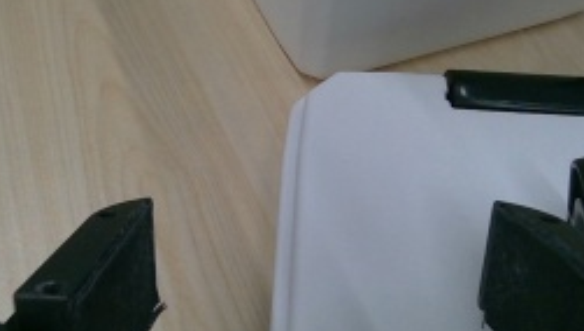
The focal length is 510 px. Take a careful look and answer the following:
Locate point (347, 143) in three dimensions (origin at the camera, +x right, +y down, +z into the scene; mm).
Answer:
(19, -7, 171)

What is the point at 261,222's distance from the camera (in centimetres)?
18.3

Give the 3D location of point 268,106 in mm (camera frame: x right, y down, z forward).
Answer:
(-10, -25, 213)

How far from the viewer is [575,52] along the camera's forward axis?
0.794 ft

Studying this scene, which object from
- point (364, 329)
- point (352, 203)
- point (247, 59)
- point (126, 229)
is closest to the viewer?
point (126, 229)

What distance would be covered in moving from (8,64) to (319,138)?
0.148 m

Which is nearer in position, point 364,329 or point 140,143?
point 364,329

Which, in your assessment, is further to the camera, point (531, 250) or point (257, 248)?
point (257, 248)

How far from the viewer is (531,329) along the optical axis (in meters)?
0.087

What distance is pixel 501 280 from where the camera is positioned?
99 millimetres

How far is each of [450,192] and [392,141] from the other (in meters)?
0.026

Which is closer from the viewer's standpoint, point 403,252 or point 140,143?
point 403,252

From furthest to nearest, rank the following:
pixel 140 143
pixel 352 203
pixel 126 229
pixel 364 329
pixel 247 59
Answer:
1. pixel 247 59
2. pixel 140 143
3. pixel 352 203
4. pixel 364 329
5. pixel 126 229

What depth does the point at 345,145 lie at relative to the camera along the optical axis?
0.559 feet

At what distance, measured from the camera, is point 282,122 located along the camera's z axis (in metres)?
0.209

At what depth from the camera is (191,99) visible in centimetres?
21.3

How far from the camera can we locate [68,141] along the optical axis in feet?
0.650

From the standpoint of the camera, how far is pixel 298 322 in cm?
13.6

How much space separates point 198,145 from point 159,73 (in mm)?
43

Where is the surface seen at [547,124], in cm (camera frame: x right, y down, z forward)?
(8.8, -1.4, 17.9)

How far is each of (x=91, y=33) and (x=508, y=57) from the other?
0.628 feet
